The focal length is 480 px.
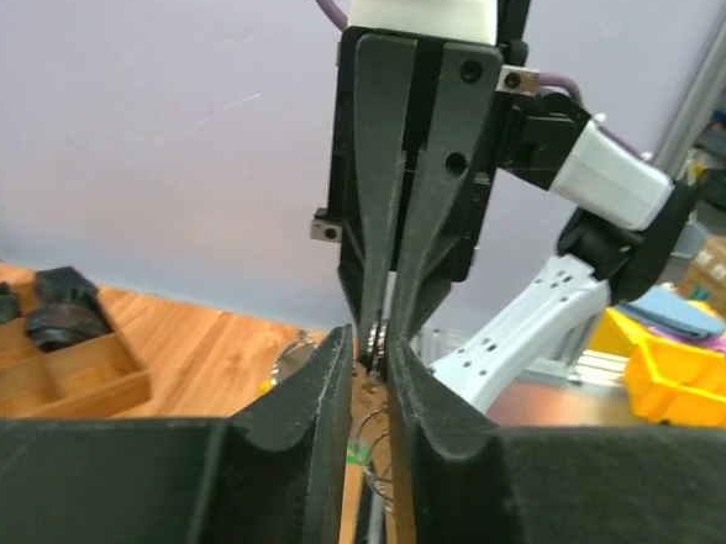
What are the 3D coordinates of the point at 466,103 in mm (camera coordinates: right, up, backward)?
(36, 60, -171)

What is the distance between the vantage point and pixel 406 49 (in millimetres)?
169

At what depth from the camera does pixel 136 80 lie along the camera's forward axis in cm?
67.7

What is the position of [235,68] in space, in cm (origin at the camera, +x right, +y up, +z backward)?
(-17.2, 27.4, -65.5)

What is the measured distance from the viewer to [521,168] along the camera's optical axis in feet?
0.954

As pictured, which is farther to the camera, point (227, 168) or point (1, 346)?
point (227, 168)

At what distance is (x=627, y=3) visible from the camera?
55.9cm

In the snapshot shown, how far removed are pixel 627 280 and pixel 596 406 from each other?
1.120 feet

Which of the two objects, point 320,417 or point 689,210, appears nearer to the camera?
point 320,417

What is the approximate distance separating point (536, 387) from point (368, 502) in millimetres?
348

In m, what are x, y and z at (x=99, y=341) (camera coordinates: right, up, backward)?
(-0.333, -0.087, -0.606)

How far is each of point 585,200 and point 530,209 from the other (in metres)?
0.337

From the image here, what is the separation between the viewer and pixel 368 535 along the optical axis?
495 millimetres

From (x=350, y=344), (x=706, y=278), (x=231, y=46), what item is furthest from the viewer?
(x=706, y=278)

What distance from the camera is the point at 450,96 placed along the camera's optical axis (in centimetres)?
17.1

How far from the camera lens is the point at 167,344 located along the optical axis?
0.688 meters

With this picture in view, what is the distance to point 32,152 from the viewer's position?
0.747 meters

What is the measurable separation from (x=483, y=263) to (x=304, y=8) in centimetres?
44.3

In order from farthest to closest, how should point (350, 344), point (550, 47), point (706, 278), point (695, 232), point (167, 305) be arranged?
point (695, 232) > point (706, 278) > point (167, 305) > point (550, 47) > point (350, 344)

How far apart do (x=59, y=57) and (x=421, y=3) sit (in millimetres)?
697

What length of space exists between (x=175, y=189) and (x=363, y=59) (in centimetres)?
65.0

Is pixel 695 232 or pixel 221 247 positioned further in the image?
pixel 695 232

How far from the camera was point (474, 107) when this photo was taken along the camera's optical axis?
0.560 ft
